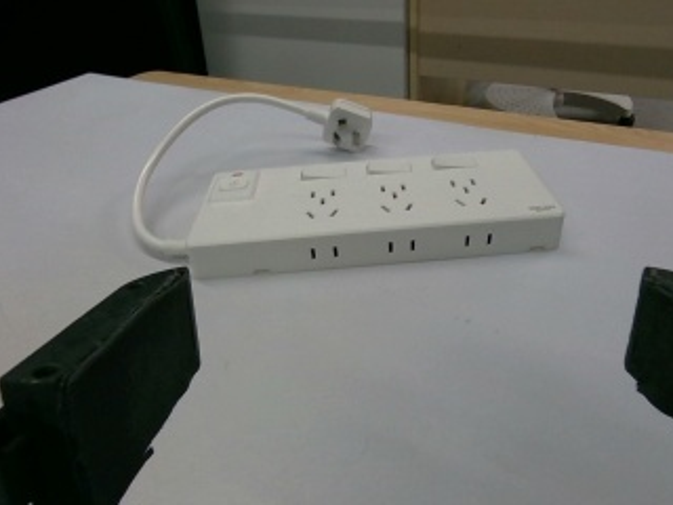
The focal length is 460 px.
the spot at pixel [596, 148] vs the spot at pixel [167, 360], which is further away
the spot at pixel [596, 148]
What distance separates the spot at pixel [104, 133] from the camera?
474 millimetres
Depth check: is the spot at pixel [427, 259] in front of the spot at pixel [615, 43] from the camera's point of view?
yes
